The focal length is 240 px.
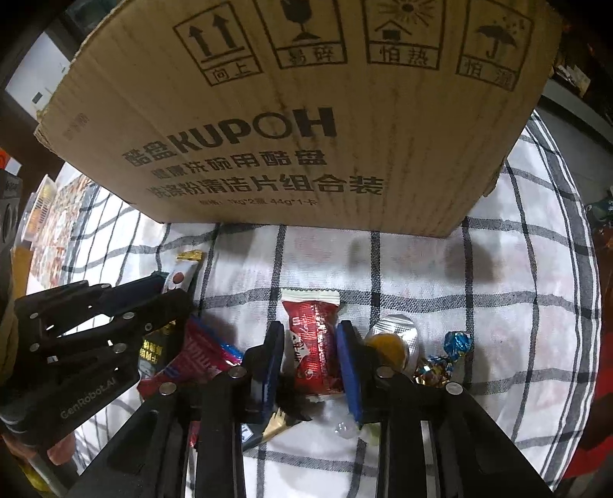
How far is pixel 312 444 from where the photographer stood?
11.2 centimetres

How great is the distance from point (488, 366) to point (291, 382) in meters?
0.118

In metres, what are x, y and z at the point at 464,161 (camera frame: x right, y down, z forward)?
(0.052, -0.034, 0.062)

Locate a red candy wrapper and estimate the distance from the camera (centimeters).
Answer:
[315, 345], 11.1 centimeters

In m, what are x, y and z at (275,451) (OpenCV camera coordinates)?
(-0.022, 0.118, 0.113)

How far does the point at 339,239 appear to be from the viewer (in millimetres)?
145

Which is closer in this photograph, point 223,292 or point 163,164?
point 163,164

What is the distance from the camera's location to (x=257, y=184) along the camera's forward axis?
103 mm

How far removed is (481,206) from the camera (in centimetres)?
12.9

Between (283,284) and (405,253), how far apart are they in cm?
7.6

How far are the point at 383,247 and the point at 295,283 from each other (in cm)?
5.7

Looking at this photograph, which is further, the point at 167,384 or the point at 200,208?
the point at 200,208

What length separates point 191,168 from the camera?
0.305 feet

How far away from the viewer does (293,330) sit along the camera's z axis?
4.62 inches

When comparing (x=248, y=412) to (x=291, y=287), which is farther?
(x=291, y=287)

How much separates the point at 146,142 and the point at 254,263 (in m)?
0.101

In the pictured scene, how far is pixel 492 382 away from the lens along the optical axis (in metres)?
0.097

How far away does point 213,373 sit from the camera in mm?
120
